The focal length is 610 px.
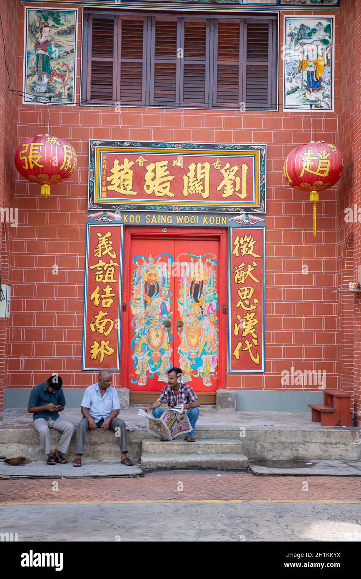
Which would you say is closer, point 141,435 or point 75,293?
point 141,435

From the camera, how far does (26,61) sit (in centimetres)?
1026

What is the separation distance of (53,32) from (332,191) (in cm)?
543

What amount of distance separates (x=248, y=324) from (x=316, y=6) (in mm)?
5549

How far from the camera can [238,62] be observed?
10.5 metres

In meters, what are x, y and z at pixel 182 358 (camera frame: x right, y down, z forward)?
(0.04, 1.17, 10.36)

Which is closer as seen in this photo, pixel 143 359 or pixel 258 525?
pixel 258 525

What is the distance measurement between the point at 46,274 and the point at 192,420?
3.64 m

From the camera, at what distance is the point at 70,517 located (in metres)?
5.64

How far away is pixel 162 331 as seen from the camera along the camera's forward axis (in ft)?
34.1

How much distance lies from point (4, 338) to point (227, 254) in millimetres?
3847

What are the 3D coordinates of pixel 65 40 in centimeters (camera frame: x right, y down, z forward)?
(-195, -420, 1034)

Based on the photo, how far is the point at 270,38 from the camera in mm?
10523

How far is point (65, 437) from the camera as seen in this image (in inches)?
317

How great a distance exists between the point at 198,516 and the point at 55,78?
7641mm

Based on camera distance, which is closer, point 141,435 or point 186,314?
point 141,435

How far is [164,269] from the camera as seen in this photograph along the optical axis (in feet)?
34.3

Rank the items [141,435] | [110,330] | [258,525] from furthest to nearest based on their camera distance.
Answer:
[110,330] > [141,435] > [258,525]

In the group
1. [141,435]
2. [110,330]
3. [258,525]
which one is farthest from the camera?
[110,330]

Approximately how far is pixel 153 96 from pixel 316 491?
6.91 meters

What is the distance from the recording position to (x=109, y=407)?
8.30 metres

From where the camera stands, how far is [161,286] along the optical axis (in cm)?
1044

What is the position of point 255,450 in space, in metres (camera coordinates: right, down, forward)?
(1.04, 2.24, 8.52)
